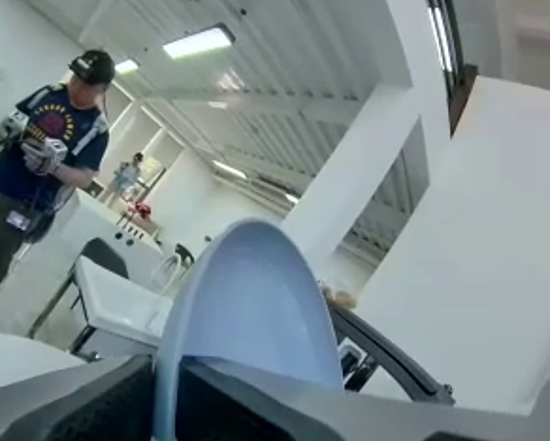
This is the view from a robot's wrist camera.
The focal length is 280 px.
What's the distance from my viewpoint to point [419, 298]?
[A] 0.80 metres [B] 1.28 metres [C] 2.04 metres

[C]

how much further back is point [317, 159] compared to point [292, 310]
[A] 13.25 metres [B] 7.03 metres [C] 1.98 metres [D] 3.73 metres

[D]

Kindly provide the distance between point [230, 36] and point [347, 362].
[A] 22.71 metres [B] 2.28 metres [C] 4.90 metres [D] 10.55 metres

[B]

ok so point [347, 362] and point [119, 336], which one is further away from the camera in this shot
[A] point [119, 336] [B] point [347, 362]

[A]

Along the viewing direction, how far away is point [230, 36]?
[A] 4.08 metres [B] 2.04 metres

[B]

